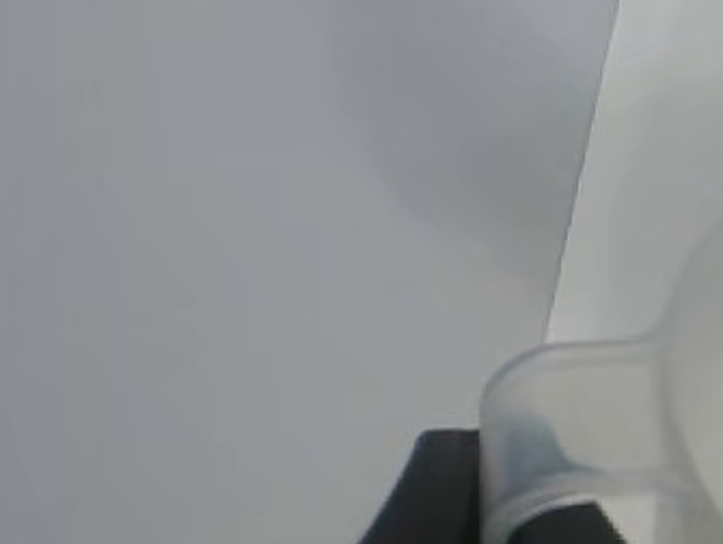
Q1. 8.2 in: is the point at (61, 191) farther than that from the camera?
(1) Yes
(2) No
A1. (1)

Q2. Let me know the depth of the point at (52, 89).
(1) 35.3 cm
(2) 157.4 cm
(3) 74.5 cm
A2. (1)

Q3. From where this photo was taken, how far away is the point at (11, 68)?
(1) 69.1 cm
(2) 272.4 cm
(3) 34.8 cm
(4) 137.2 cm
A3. (3)

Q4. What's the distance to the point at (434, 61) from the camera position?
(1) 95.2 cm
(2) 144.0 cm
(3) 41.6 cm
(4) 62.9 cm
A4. (3)

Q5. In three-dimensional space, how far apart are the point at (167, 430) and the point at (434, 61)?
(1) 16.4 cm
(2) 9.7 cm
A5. (1)

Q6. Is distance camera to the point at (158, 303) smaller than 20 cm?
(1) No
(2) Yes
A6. (1)

